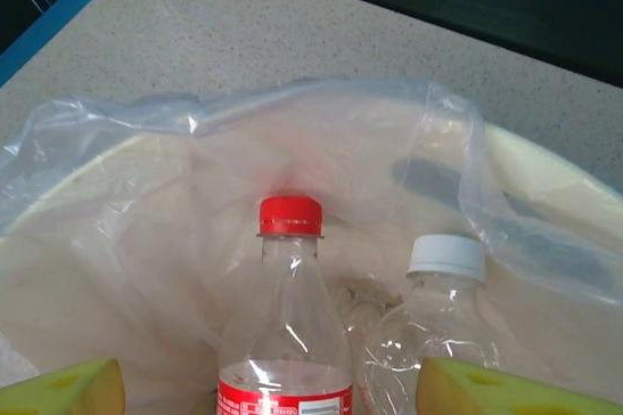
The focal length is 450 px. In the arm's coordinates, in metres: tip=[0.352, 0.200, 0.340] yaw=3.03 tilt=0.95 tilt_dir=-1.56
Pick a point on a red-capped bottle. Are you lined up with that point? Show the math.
Red-capped bottle: pixel (284, 371)
Where the gripper would land if lowered straight down: (311, 411)
Offset right in the picture ≈ -0.011 m
Offset up in the picture ≈ 0.016 m
Picture right, in the arm's axes = (cos(yaw), sin(yaw)) = (cos(3.03), sin(3.03)) = (-0.994, 0.111)
Picture up, in the arm's axes = (-sin(yaw), cos(yaw)) = (-0.111, -0.994)
Move = offset right × picture right + offset up × picture up = -0.011 × (-0.994, 0.111) + 0.016 × (-0.111, -0.994) = (0.009, -0.017) m
New position = tip + move = (0.352, 0.200) + (0.009, -0.017) = (0.361, 0.183) m
Distance to move = √(0.009² + (-0.017)²) = 0.019 m
Lined up (within 0.02 m)? 0.019 < 0.02, so yes
